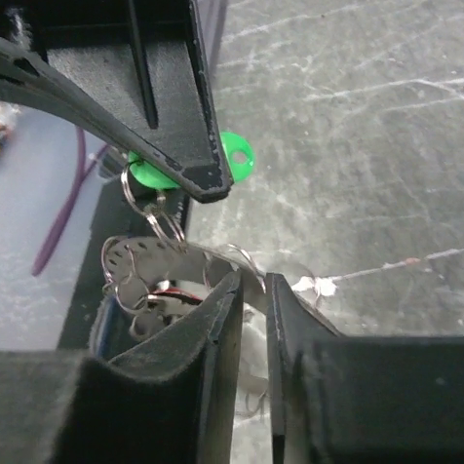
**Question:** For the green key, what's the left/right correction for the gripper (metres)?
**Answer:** left 0.008

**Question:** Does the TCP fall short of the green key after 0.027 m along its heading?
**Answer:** Yes.

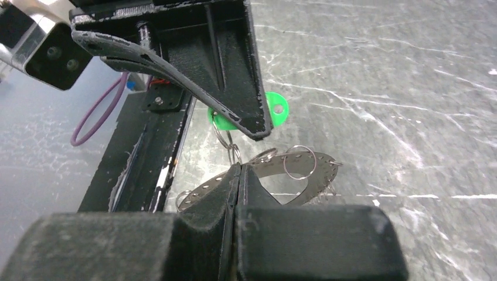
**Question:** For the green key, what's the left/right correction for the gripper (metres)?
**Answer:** right 0.020

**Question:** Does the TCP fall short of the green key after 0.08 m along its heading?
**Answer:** No.

